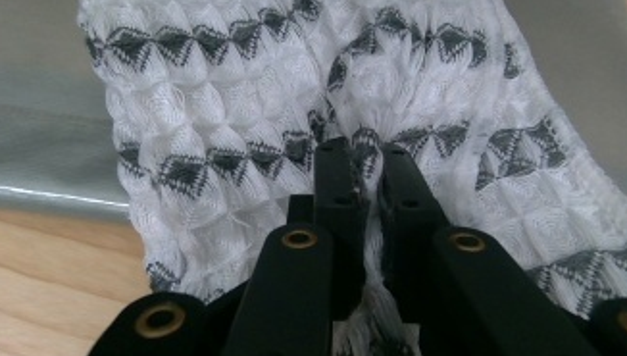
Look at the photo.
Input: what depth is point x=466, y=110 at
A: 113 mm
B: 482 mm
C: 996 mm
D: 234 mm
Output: A: 113 mm
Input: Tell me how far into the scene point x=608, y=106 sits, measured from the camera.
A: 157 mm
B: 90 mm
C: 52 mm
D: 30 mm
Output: A: 157 mm
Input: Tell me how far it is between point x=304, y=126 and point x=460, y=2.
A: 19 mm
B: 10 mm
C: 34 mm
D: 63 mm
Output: D: 63 mm
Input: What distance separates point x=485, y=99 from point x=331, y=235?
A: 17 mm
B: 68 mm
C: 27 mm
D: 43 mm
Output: B: 68 mm
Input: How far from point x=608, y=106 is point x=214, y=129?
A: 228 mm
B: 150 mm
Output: B: 150 mm
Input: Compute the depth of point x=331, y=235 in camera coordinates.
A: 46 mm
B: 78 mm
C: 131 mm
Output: B: 78 mm
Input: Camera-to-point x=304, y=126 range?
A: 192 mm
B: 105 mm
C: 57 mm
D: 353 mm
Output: B: 105 mm
